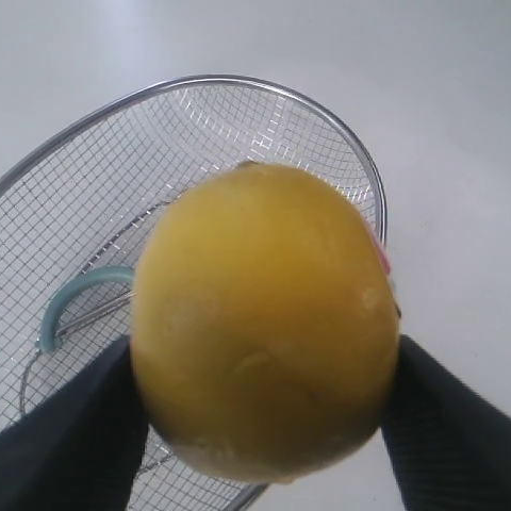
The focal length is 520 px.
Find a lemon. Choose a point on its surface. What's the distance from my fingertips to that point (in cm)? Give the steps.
Where the fingertips would meet: pixel (263, 371), depth ≈ 12.0 cm
Lemon: pixel (267, 320), depth ≈ 9.0 cm
Ahead = object depth - fingertip depth = 9.0 - 12.0 = -3.0 cm
Right of the fingertips ≈ 0.0 cm
Down from the fingertips ≈ -1.7 cm
Total distance = √(ahead² + right² + down²) = √((-3.0)² + 0.0² + (-1.7)²) = 3.4 cm
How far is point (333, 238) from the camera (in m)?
0.097
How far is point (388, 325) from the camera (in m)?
0.099
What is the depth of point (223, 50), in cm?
44.4
